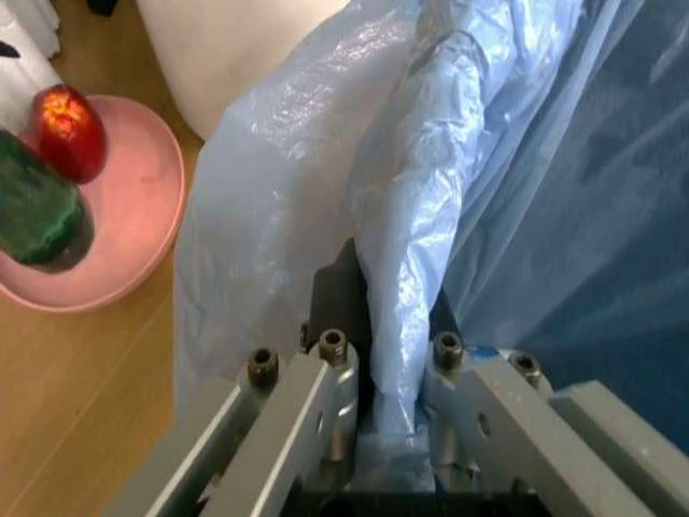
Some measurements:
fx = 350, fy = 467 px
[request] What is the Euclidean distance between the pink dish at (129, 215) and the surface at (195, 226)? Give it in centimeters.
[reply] 31.0
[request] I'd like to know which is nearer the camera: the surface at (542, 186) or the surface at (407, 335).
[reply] surface at (407, 335)
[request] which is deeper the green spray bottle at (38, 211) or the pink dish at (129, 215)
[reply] pink dish
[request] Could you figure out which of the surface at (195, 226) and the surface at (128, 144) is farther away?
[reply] surface at (128, 144)
